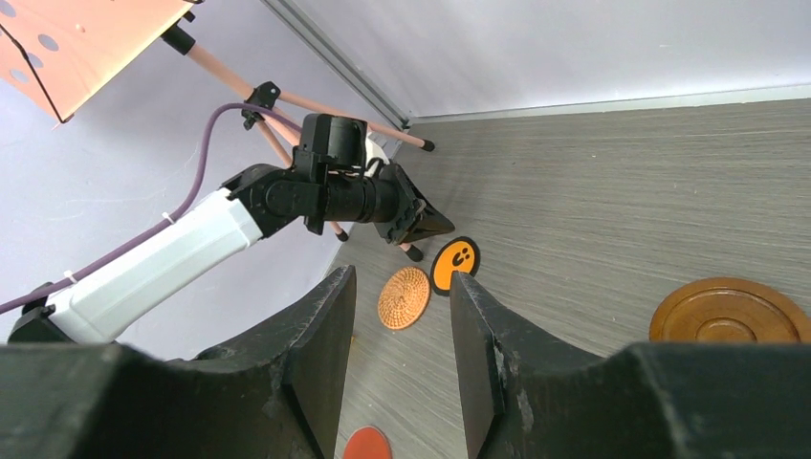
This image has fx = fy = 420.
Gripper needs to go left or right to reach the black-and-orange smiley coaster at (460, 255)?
Right
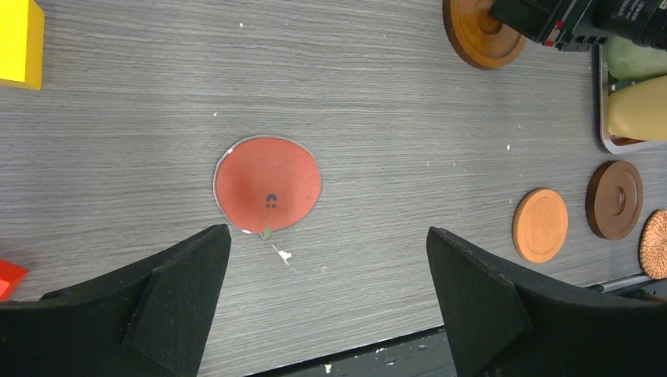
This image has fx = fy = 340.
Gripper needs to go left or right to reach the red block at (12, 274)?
Left
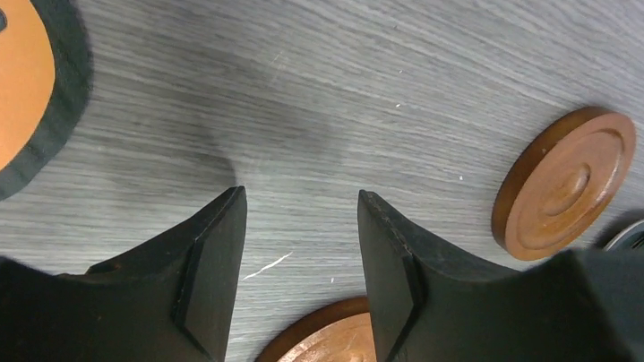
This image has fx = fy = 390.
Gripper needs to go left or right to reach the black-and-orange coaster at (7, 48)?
Left
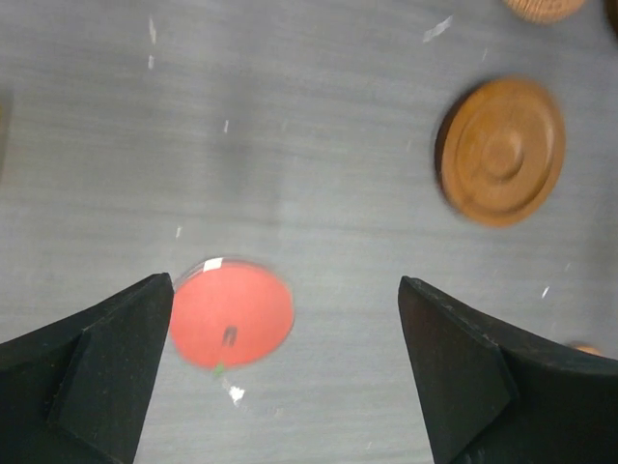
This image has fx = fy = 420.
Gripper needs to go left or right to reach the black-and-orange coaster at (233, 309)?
Left
